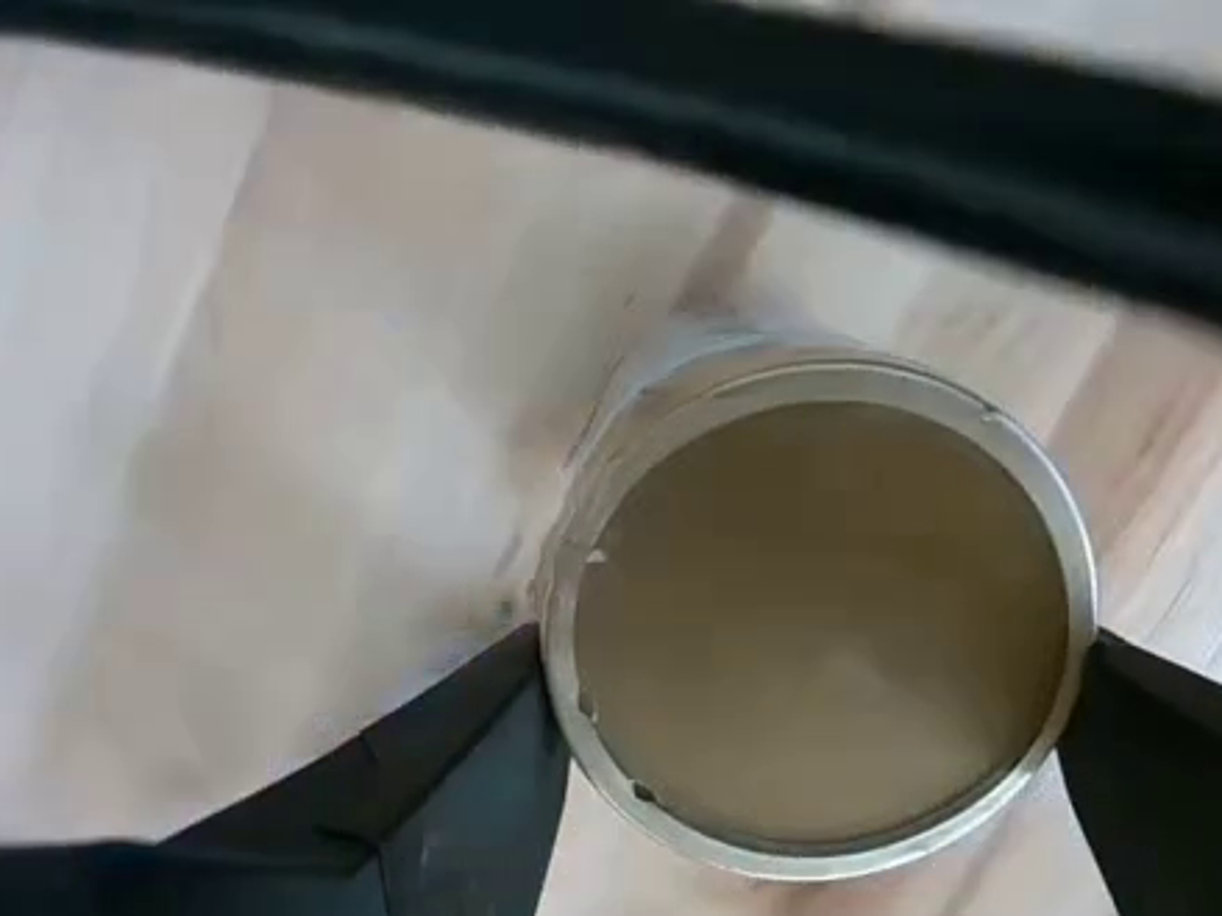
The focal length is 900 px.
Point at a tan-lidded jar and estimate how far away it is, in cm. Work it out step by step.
Position in the image: (816, 633)
Edge pixels: (727, 868), (897, 359)
Size in pixels = √((897 - 727)² + (868 - 359)²) = 537 px
True size ≈ 5.8 cm
Depth = focal length × true size / size in pixels = 900 × 5.8 / 537 = 9.7 cm
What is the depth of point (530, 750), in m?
0.087
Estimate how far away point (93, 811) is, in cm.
21.7
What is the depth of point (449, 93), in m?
0.179
